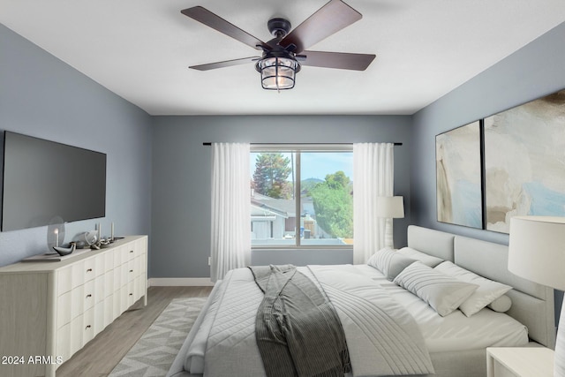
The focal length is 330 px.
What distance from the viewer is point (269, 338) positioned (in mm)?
2045

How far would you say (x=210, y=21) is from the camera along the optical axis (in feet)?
5.93

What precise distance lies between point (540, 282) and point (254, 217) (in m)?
4.07

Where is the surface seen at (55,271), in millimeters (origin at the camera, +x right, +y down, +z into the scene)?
(-1615, 590, 2320)

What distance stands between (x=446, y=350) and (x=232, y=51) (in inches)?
109

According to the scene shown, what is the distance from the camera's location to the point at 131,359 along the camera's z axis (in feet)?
9.04

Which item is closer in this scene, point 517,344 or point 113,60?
point 517,344

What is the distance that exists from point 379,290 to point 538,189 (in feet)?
4.71

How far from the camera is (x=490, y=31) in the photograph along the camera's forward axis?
2410mm

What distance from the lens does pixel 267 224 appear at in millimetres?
5137

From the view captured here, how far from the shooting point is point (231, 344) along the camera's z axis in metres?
2.01

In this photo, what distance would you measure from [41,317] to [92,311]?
0.60 metres

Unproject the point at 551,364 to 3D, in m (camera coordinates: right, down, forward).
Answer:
(1.34, 0.87, 1.62)

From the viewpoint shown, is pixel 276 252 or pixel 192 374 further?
pixel 276 252

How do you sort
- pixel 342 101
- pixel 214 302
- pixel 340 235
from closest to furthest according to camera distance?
pixel 214 302 → pixel 342 101 → pixel 340 235

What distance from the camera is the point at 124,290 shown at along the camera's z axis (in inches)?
138

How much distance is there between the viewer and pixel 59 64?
117 inches

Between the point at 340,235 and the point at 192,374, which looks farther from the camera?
the point at 340,235

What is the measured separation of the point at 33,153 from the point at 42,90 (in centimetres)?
59

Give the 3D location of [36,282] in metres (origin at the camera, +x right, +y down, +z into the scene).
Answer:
(-1.73, 0.66, 2.29)

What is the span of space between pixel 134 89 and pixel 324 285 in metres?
3.01

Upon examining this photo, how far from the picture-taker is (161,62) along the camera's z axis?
2971mm

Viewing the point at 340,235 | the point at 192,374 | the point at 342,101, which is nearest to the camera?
the point at 192,374
